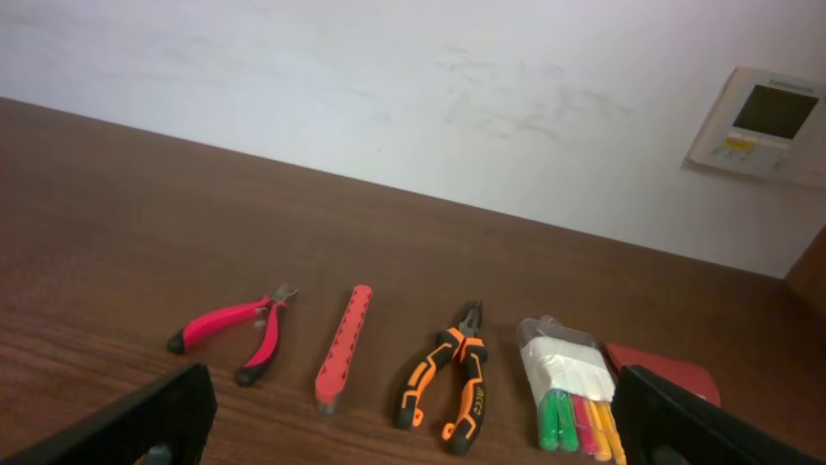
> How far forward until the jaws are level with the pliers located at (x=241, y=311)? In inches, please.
8.0
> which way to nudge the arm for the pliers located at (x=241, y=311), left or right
left
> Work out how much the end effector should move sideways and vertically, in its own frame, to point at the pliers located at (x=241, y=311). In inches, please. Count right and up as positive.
(-5.3, -4.9)
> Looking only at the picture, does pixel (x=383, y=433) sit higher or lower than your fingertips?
lower
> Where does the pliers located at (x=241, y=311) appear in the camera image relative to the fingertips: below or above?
above
